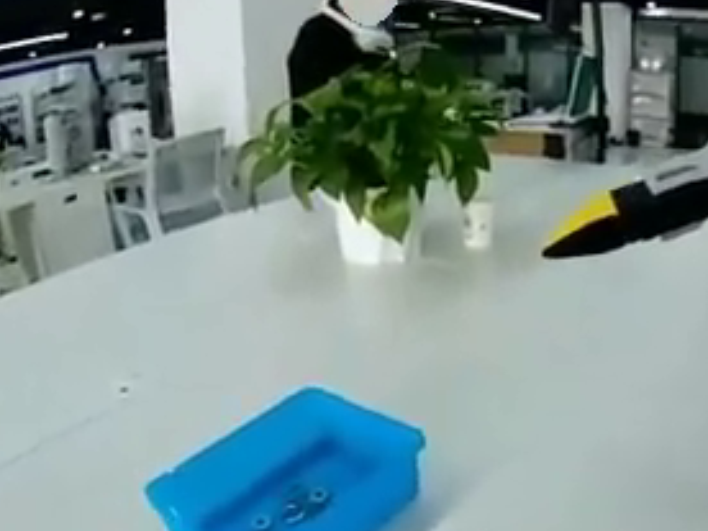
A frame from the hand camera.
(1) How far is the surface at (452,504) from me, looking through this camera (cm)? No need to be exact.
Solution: About 36 centimeters
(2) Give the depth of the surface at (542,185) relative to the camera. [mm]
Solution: About 1426 millimeters
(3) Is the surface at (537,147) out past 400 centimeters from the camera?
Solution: No
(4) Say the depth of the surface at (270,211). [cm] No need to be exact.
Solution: About 134 centimeters
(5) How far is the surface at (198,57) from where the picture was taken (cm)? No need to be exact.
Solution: About 347 centimeters
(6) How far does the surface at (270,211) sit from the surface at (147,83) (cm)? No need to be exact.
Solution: About 565 centimeters
